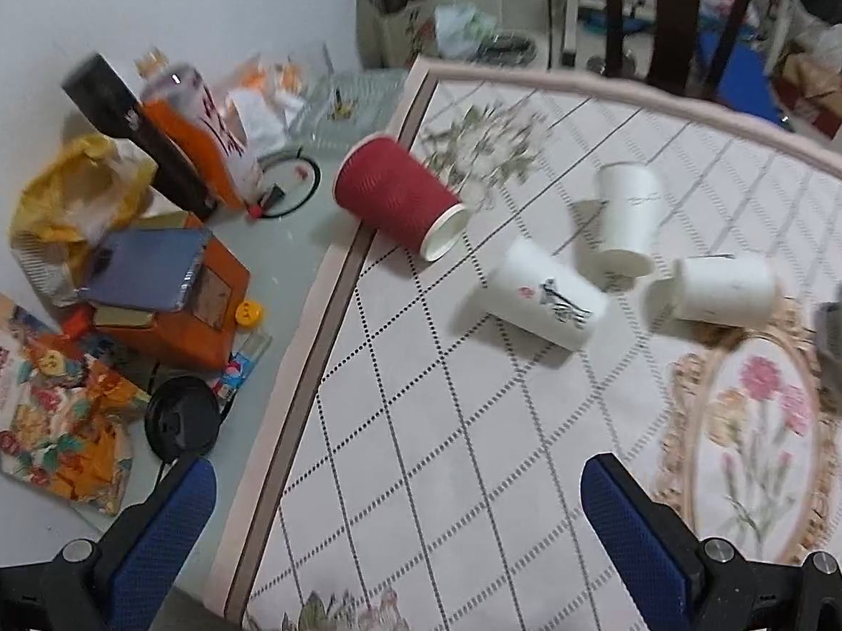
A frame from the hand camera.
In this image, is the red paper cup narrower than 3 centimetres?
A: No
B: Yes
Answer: A: No
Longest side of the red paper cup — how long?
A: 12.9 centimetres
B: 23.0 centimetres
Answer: A: 12.9 centimetres
